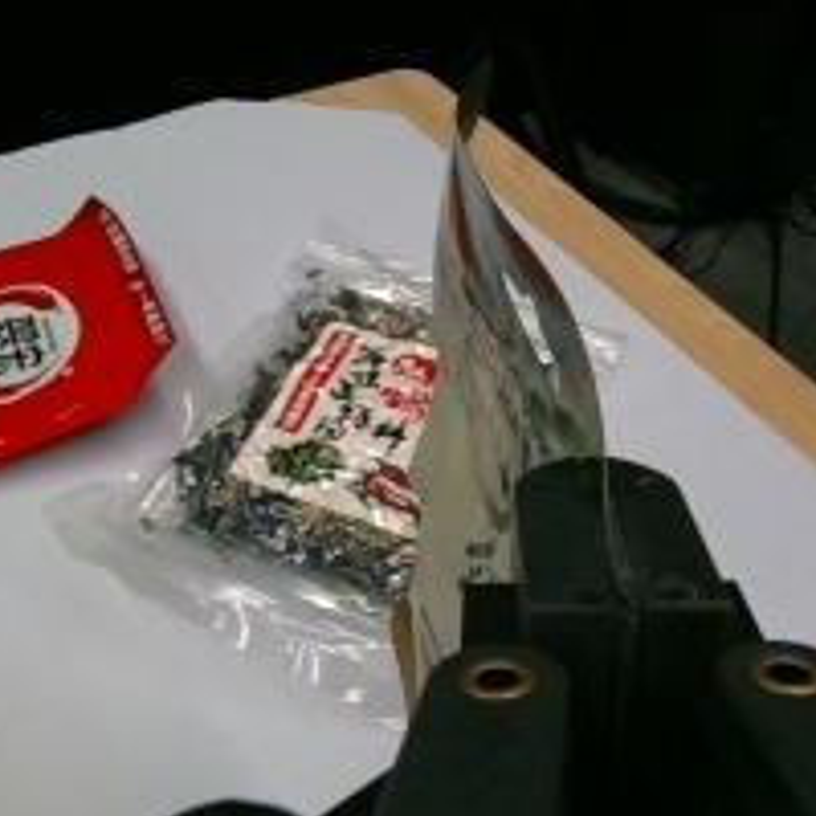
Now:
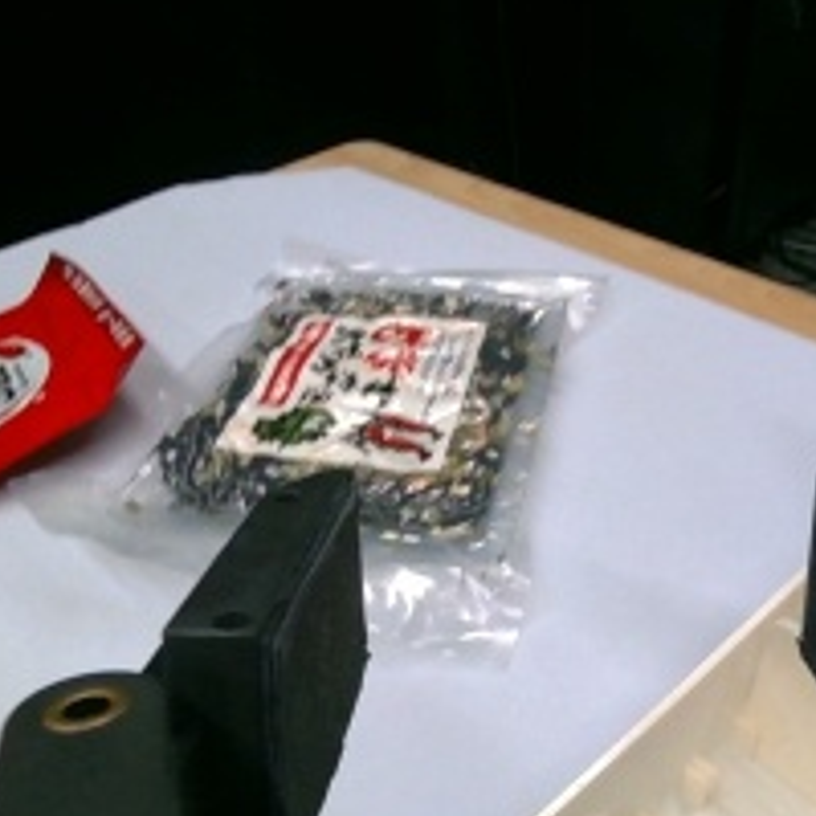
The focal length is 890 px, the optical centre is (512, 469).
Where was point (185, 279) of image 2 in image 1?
[218, 232]
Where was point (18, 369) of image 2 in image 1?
[47, 325]
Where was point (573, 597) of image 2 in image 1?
hidden
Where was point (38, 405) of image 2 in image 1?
[66, 379]
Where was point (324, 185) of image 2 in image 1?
[368, 133]
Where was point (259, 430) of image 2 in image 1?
[272, 459]
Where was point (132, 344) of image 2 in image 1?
[163, 337]
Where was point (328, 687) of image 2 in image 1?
on the gripper
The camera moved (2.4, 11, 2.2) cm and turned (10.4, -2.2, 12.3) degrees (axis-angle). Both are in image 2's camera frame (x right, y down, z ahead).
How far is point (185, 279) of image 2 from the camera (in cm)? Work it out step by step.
Match in image 1: (218, 232)
Lens distortion: small
Without the rotation = (218, 232) rotated by (-10.4, 2.2, -12.3) degrees = (237, 461)
Shift in y = 461 - 279 = 182 px
Pixels from centre = 461 - 469 = -8 px
Depth = (focal length · move down - pixels from centre · move ahead) / shift = (890 · 11 - (-8) · 2.2) / 182 = (9790 - (-17.6)) / 182 = 9807.6 / 182 = 53.9 cm
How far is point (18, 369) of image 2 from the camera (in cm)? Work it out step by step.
Match in image 1: (47, 325)
Lens distortion: small
Without the rotation = (47, 325) rotated by (-10.4, 2.2, -12.3) degrees = (88, 584)
Shift in y = 584 - 369 = 215 px
Pixels from centre = 584 - 469 = 115 px
Depth = (focal length · move down - pixels from centre · move ahead) / shift = (890 · 11 - 115 · 2.2) / 215 = (9790 - 253) / 215 = 9537 / 215 = 44.4 cm
